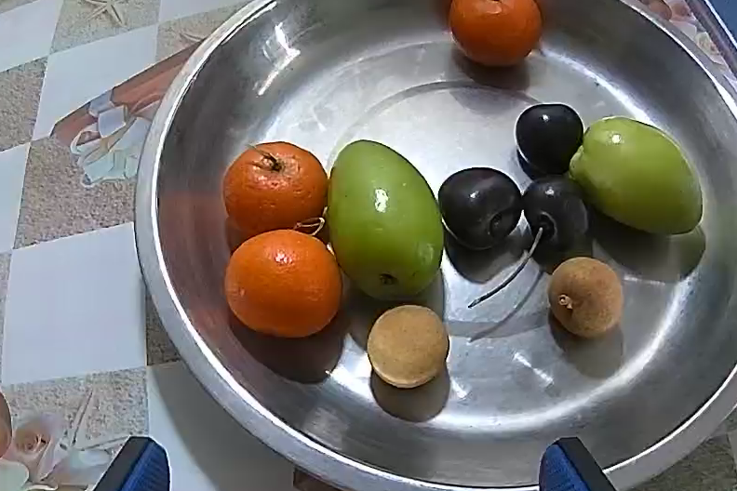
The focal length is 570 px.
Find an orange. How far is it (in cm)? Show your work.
Pixel: (283, 278)
Opposite edges: (224, 283), (341, 283)
Apparent size = 341 - 224 = 117 px
Physical size ≈ 3.7 cm
Distance from the camera = focal length * physical size / apparent size = 570 * 3.7 / 117 = 18.0 cm
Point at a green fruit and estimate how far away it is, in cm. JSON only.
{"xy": [381, 203], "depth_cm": 17.2}
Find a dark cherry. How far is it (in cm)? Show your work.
Pixel: (479, 198)
Opposite edges: (471, 167), (491, 247)
Apparent size = sqrt((491 - 471)^2 + (247 - 167)^2) = 82 px
Physical size ≈ 2.8 cm
Distance from the camera = focal length * physical size / apparent size = 570 * 2.8 / 82 = 19.5 cm
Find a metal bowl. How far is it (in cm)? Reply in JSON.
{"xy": [344, 51], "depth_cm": 23.8}
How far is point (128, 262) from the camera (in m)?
0.211
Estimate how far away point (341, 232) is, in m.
0.174
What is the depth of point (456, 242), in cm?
20.3
